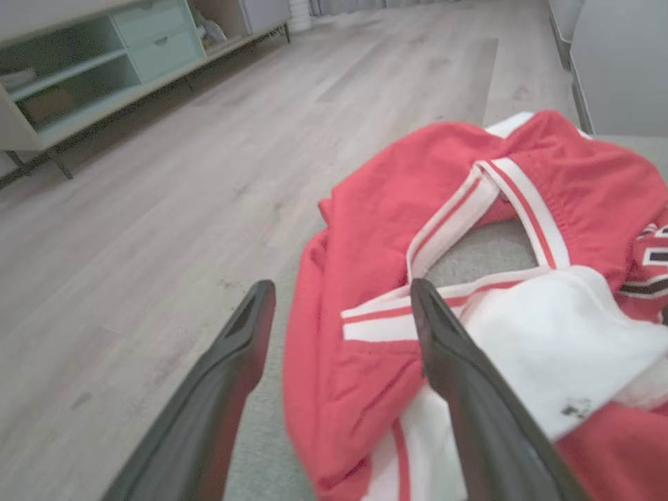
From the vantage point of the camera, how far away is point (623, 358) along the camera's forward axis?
0.10 meters

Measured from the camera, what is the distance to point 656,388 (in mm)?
94

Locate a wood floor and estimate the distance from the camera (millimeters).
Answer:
[106, 229], 1060 millimeters

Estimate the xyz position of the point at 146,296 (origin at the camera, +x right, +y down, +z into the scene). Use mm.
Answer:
(-444, 108, 807)

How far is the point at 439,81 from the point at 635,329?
1.65 metres

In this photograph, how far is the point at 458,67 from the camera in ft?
5.29

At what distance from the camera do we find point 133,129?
1.74 meters

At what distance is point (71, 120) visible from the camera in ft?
4.62

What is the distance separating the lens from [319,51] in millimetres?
2270

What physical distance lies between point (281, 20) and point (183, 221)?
6.789 feet

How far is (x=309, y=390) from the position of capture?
0.419 feet

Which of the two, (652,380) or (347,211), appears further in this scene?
(347,211)

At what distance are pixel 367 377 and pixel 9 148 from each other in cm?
184.7

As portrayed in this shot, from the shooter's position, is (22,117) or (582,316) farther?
(22,117)

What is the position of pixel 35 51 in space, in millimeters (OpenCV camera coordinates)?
(-1290, -860, 1460)

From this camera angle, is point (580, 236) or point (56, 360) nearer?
point (580, 236)

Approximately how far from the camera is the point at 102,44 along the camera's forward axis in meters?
1.54

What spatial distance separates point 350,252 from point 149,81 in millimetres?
1897

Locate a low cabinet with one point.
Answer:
(72, 76)
